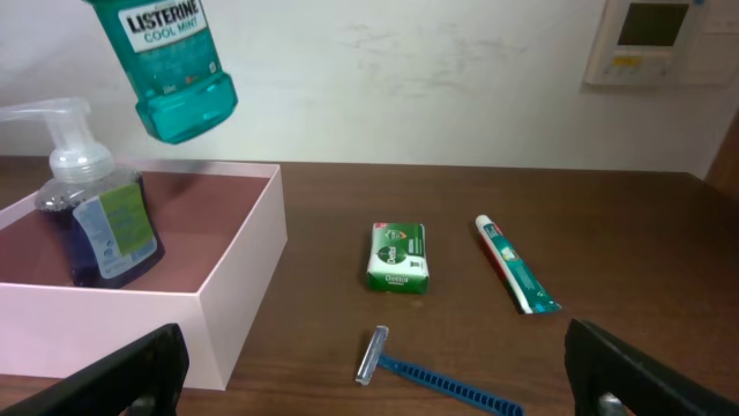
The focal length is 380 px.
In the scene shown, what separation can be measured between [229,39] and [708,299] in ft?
2.124

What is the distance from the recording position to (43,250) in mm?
328

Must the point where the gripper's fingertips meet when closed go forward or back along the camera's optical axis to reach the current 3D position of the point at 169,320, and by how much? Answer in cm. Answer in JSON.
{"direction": "forward", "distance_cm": 12.8}

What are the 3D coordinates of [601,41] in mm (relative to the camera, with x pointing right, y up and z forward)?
(329, 232, 520)

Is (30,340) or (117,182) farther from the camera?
(117,182)

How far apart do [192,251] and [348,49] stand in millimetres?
348

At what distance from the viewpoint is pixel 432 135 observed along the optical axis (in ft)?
1.988

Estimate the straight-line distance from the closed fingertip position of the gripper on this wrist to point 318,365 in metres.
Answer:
0.211

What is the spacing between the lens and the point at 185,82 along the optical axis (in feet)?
0.855

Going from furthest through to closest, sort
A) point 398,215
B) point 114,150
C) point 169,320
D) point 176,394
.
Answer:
point 114,150
point 398,215
point 169,320
point 176,394

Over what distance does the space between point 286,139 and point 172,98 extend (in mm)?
358

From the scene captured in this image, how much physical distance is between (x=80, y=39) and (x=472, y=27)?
56.6 centimetres

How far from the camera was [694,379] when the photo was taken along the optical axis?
281mm

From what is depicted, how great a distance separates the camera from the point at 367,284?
0.364 metres

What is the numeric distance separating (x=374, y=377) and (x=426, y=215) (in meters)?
0.249

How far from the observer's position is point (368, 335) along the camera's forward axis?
310 millimetres

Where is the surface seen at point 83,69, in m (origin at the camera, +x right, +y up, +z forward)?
(-0.427, 0.207, 0.561)

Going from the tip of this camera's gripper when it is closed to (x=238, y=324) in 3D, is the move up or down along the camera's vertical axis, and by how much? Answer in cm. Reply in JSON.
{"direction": "down", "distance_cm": 5.3}

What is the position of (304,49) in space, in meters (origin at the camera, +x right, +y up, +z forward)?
(-0.090, 0.229, 0.542)

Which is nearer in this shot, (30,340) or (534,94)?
(30,340)

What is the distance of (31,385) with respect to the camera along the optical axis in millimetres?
260

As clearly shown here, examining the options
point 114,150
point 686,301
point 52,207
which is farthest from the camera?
point 114,150

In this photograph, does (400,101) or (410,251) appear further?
(400,101)

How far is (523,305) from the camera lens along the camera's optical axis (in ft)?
1.092

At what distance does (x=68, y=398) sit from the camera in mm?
60

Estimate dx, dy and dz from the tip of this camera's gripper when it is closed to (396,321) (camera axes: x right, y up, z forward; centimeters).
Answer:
(2.7, -6.5, 23.0)

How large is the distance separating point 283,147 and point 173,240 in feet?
0.839
